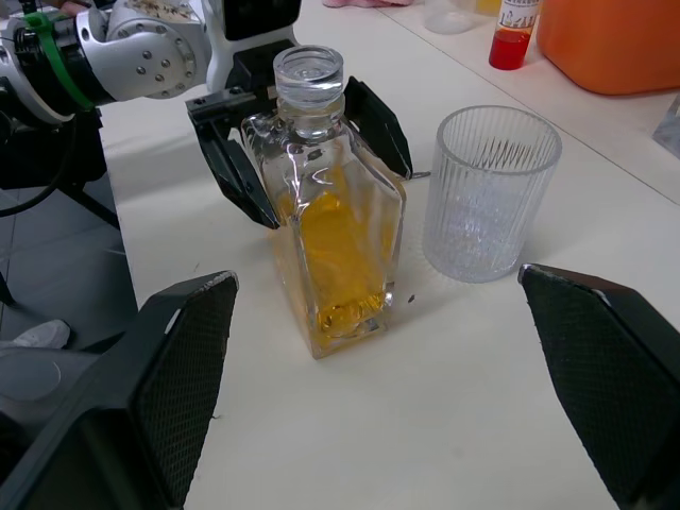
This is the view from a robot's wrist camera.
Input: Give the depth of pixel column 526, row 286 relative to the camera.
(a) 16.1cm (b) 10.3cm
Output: (b) 10.3cm
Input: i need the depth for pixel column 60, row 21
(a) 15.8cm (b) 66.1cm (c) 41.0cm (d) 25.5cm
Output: (d) 25.5cm
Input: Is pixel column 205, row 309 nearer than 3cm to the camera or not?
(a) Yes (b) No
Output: (b) No
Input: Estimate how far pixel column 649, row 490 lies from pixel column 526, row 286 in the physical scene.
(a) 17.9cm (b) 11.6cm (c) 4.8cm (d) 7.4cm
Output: (c) 4.8cm
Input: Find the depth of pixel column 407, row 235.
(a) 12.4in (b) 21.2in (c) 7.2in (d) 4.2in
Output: (a) 12.4in
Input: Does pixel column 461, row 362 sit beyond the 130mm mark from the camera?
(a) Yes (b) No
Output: (a) Yes
